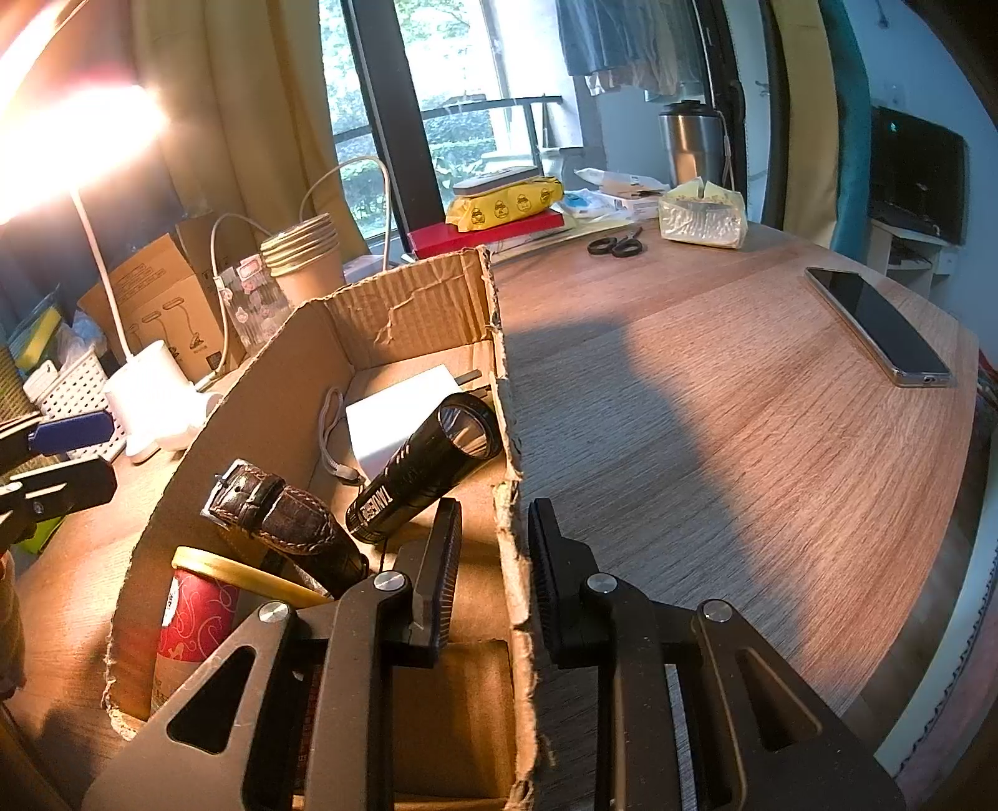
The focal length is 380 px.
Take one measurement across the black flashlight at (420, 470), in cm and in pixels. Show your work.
Physical size ≈ 1.9 cm
Opposite edges: (399, 449), (444, 494)
Size in pixels = √((444 − 399)² + (494 − 449)²) = 64 px
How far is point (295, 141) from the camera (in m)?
0.35
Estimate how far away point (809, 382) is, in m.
0.17
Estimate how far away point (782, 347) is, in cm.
19.6
